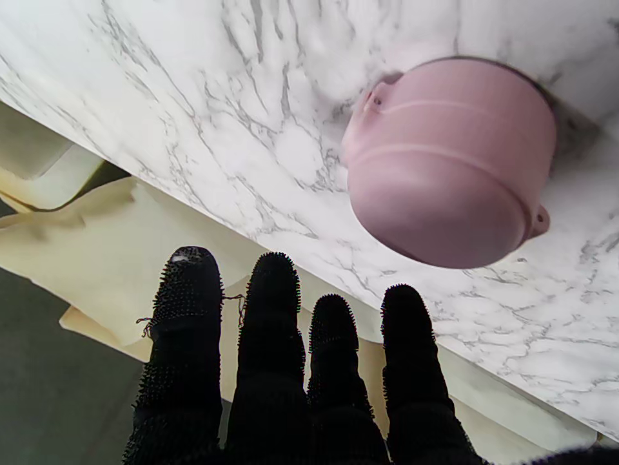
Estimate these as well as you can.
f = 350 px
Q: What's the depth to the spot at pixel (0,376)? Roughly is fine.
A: 14 in
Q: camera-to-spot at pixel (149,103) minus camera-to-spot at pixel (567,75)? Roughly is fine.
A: 5 in
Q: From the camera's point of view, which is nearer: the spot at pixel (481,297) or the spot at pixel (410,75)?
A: the spot at pixel (410,75)
